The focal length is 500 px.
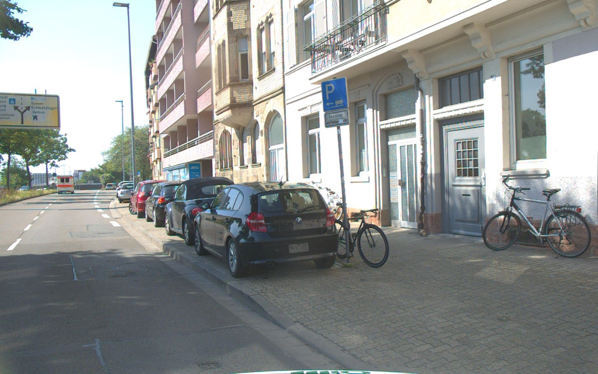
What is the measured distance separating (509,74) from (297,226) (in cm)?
517

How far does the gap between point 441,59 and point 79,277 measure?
8.29 m

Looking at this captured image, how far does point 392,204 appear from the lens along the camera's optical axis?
43.6 feet

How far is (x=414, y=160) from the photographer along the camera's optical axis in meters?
12.3

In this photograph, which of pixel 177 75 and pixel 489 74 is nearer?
pixel 489 74

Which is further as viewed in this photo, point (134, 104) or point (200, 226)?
point (134, 104)

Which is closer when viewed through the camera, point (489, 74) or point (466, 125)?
point (489, 74)

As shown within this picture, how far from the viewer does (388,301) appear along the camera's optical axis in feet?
20.1

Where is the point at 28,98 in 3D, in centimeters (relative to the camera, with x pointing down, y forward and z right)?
(-549, 3381, -1853)

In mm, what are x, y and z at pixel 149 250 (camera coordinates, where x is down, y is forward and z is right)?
(1552, 12258, -3759)

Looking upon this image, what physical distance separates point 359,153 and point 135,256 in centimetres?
678

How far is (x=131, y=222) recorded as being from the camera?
63.9 feet

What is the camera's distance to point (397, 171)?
13.0 meters

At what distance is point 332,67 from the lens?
50.0 ft

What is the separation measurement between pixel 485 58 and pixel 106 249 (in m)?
9.70

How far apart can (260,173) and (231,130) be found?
4.77 meters

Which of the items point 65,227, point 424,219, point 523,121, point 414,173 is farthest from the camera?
point 65,227

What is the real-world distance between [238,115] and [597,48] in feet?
53.0

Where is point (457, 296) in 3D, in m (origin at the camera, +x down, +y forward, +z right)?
(1.32, 6.17, 1.88)

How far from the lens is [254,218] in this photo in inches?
291

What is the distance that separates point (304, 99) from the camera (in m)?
17.1

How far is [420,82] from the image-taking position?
11.6 metres

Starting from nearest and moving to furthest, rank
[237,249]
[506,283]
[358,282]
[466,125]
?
[506,283], [358,282], [237,249], [466,125]
